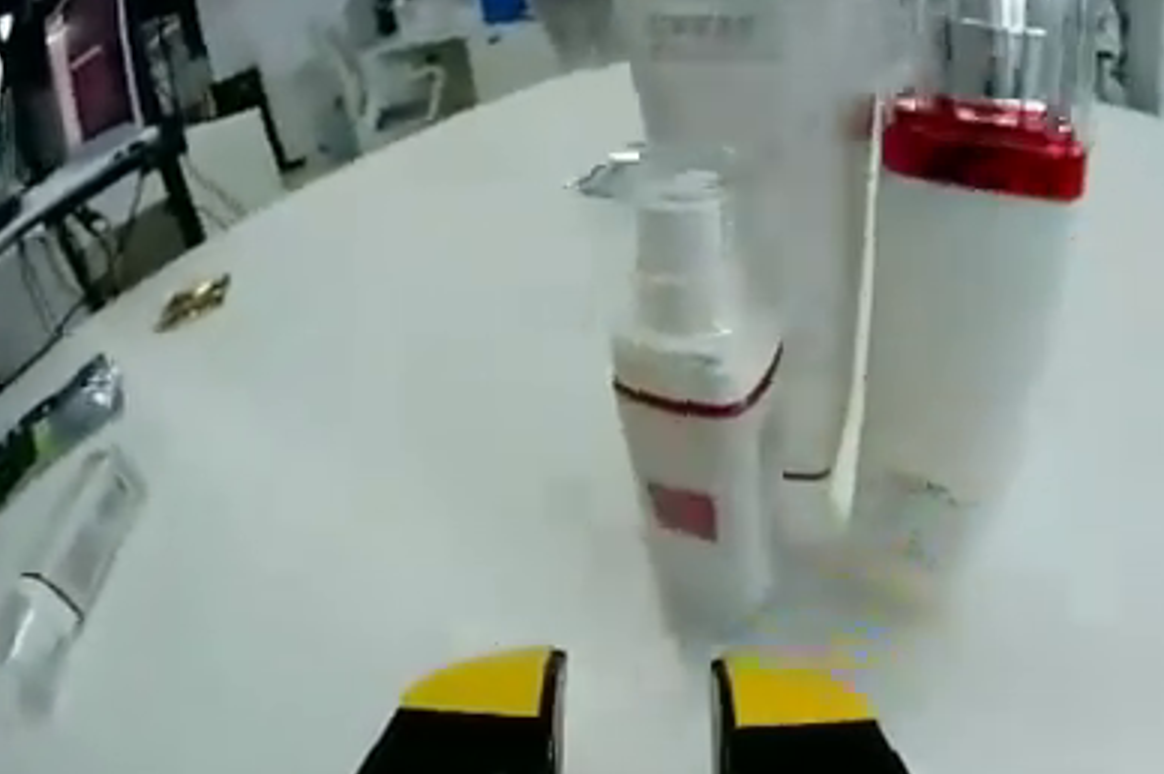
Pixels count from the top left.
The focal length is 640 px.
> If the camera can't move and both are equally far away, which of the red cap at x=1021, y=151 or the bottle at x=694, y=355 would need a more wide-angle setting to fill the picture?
The bottle.
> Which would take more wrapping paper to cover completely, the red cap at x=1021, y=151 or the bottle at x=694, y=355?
The bottle.
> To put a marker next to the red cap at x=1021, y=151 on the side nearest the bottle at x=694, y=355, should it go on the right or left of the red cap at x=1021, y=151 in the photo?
Left.
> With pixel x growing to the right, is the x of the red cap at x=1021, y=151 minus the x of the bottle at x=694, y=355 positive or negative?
Positive.
